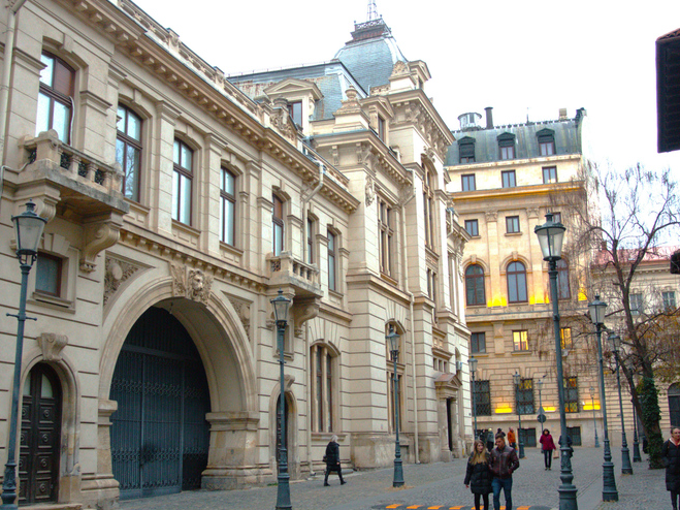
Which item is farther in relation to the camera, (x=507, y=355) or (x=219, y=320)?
(x=507, y=355)

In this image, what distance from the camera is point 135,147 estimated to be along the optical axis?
19742 mm

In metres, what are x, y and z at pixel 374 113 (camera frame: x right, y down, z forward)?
(1.60, -6.68, 36.44)

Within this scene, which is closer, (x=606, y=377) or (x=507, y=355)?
(x=606, y=377)

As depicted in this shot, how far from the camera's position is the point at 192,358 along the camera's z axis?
2321 centimetres

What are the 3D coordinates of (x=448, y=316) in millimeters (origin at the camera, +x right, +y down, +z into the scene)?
(5984, 3391, 42785)

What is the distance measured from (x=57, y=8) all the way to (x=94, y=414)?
8.53 meters

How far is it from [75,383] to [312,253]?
14.9 m

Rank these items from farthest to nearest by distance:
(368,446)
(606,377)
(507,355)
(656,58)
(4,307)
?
(507,355) > (606,377) > (368,446) > (656,58) > (4,307)

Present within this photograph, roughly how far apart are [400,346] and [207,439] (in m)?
14.3

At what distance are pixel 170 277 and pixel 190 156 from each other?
410 centimetres

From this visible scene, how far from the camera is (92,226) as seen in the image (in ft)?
52.4

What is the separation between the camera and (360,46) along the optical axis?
43.9 metres

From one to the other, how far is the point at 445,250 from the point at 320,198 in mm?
15537

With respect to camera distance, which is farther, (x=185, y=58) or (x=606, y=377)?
(x=606, y=377)

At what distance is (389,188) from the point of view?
3638 centimetres

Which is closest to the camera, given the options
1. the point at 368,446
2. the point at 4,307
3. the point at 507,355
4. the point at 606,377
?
the point at 4,307

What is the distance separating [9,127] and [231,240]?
992cm

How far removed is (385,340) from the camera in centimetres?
3386

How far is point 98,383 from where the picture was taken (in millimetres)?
16314

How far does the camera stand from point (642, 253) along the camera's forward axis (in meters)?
28.9

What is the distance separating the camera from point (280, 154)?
26.2m

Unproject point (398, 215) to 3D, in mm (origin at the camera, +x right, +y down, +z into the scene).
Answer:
(2847, -1924, 37475)
